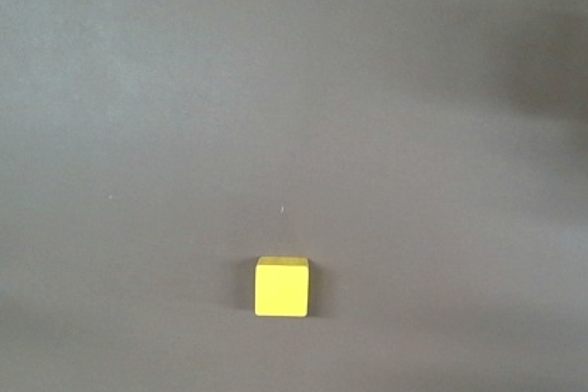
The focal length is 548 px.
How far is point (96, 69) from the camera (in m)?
0.525
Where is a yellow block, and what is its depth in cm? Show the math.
Location: (282, 286)
Opposite edges: (282, 257), (282, 316)
Size in the image = 316 - 257 = 59 px
Actual size ≈ 5.7 cm
Distance = focal length * actual size / size in the image = 548 * 5.7 / 59 = 52.9 cm
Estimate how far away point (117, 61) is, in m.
0.524
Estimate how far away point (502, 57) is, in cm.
52.6
